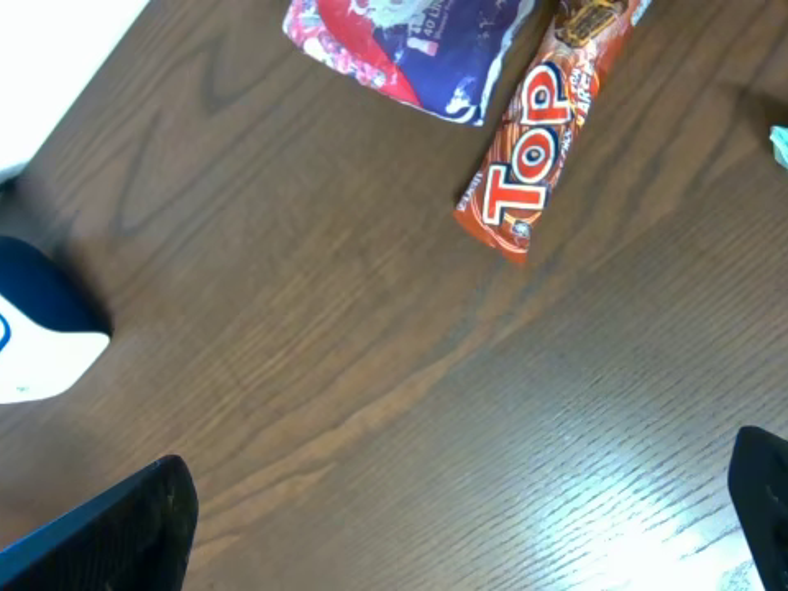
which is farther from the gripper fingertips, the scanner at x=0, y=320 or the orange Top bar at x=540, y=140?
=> The scanner
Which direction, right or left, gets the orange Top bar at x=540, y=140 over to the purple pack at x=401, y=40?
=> Left
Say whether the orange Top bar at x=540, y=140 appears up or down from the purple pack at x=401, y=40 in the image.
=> Down
